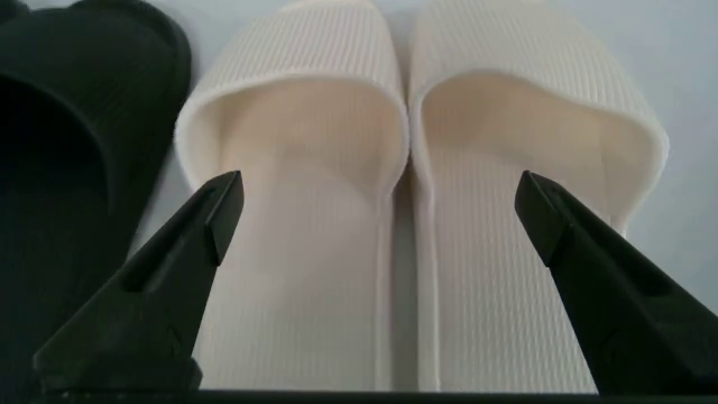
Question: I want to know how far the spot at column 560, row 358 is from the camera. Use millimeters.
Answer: 160 millimeters

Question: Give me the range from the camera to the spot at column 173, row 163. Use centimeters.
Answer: 21.3 centimeters

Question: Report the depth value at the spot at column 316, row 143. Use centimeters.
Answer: 20.2 centimeters

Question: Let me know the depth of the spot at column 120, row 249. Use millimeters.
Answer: 195 millimeters

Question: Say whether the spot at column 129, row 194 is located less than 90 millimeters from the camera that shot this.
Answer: no

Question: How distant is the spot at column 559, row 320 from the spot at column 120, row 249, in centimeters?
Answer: 22.2 centimeters

